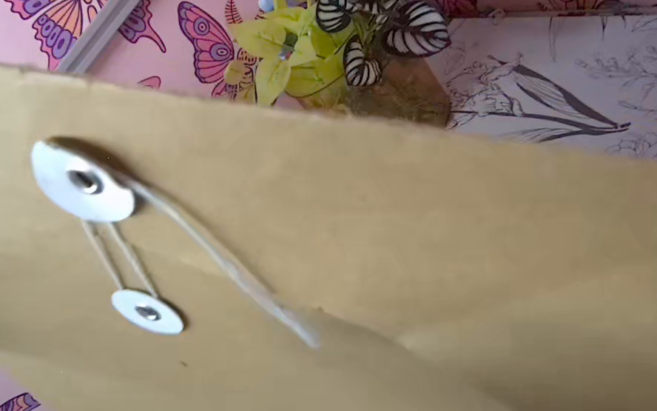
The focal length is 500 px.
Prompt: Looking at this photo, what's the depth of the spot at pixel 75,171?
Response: 0.100 meters

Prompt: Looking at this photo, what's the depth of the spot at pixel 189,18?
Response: 0.691 meters

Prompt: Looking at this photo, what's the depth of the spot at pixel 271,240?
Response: 0.100 meters

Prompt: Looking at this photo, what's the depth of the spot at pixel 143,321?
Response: 0.154 meters

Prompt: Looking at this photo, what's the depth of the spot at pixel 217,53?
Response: 0.728 meters

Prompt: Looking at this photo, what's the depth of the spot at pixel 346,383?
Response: 0.150 meters

